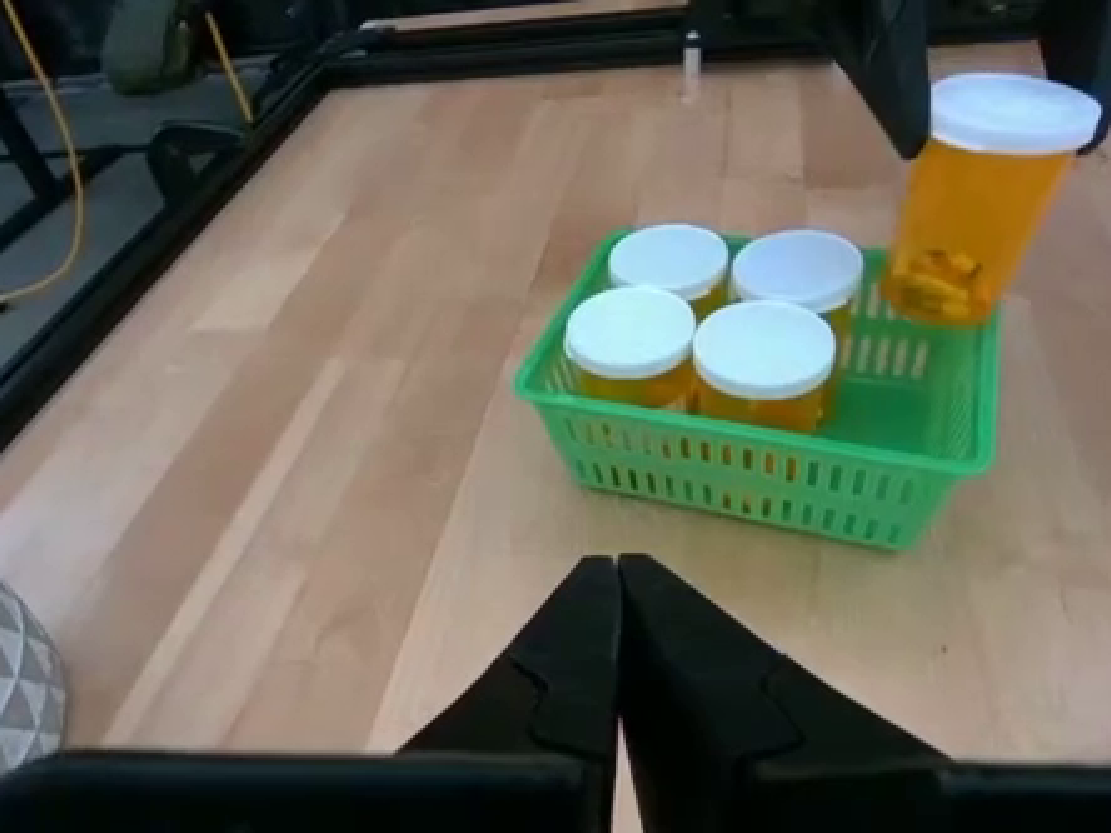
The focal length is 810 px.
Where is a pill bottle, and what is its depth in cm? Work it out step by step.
Location: (1014, 121)
Edges: (959, 323), (1023, 76)
Span in the image = sqrt((1023 - 959)^2 + (323 - 76)^2) = 255 px
Actual span: about 7.5 cm
Distance = focal length * actual span / span in the image = 810 * 7.5 / 255 = 23.8 cm
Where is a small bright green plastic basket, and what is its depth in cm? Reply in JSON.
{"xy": [852, 484], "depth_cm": 25.5}
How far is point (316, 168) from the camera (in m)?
0.58
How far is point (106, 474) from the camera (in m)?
0.37
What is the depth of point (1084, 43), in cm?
24.7
